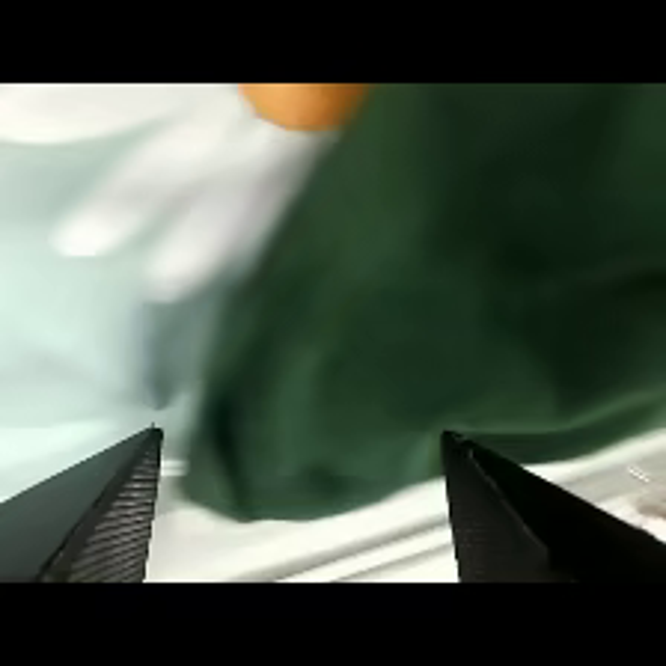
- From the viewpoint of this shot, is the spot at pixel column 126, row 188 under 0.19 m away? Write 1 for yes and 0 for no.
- 1
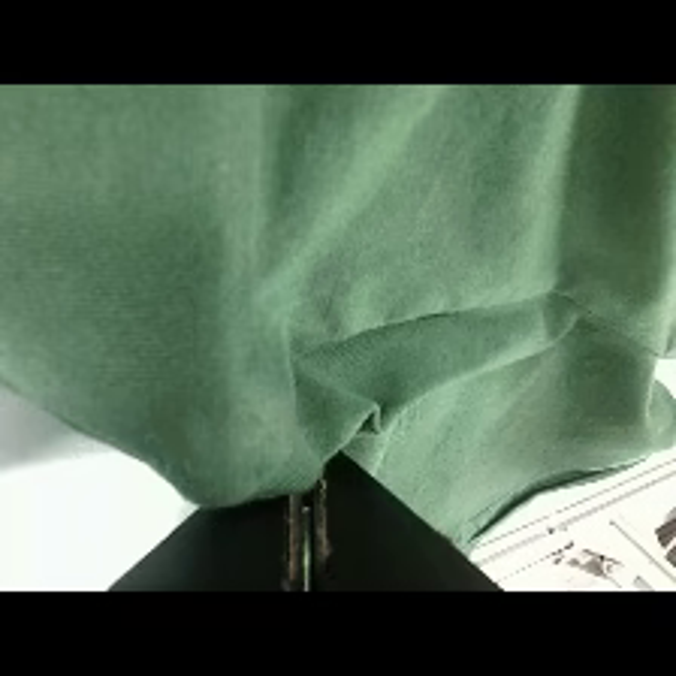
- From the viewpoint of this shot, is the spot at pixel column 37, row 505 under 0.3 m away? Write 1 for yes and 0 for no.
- 1
